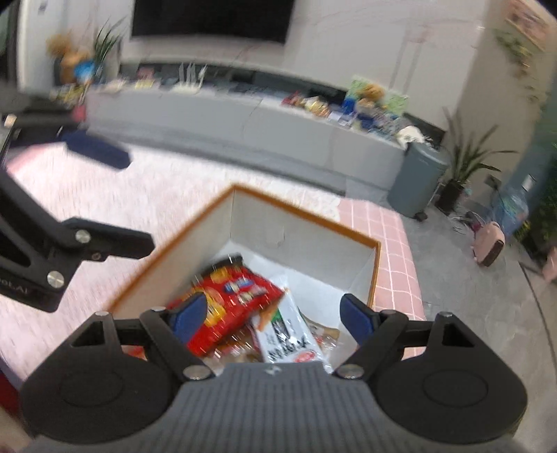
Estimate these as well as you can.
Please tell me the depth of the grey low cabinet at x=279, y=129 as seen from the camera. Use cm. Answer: 145.6 cm
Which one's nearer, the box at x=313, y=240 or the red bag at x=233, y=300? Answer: the red bag
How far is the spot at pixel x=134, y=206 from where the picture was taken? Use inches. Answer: 16.7 in
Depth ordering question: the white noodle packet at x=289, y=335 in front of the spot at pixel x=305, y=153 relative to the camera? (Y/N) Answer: Y
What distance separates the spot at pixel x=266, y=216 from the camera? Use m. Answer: 0.355 m
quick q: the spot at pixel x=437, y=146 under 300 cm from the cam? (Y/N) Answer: Y
